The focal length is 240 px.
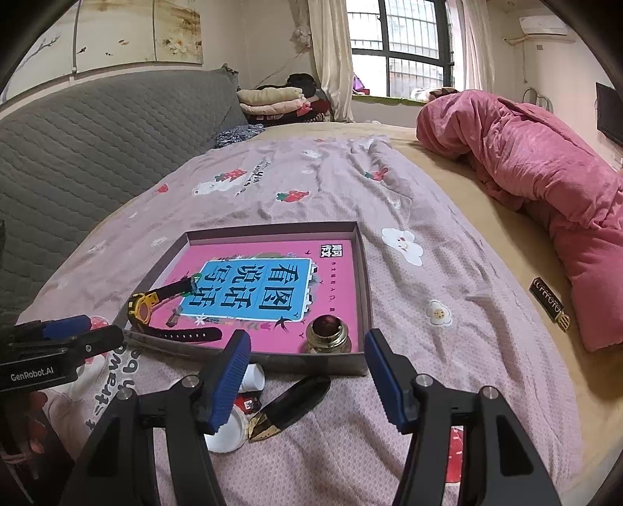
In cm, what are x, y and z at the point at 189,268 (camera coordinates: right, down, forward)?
(-19.2, -0.6, 34.8)

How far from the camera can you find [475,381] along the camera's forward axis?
0.175m

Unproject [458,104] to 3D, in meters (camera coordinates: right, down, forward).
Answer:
(0.478, -0.541, 0.511)

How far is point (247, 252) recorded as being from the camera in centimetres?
36.6

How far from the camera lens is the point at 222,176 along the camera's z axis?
66.8cm

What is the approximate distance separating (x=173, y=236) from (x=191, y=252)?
96 millimetres

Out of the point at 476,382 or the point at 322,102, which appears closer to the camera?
the point at 476,382

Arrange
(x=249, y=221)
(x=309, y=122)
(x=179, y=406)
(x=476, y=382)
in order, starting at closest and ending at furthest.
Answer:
1. (x=179, y=406)
2. (x=476, y=382)
3. (x=249, y=221)
4. (x=309, y=122)

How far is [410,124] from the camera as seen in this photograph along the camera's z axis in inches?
88.42

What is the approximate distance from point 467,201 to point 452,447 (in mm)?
554

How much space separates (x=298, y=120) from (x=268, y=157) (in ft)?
3.860

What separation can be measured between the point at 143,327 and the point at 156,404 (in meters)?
0.209

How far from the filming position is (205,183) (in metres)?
0.630

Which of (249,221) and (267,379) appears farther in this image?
(249,221)

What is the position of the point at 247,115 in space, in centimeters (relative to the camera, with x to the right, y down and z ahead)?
(-50.0, -126.7, 157.6)

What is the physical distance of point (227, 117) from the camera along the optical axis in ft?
4.295

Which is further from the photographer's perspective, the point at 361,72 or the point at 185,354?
the point at 361,72

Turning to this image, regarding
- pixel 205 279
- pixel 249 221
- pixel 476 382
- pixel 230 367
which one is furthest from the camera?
pixel 249 221

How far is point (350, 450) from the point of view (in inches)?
5.98

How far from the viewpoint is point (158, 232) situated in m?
0.449

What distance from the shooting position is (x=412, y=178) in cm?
49.7

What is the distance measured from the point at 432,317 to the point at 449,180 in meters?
0.550

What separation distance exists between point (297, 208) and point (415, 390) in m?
0.427
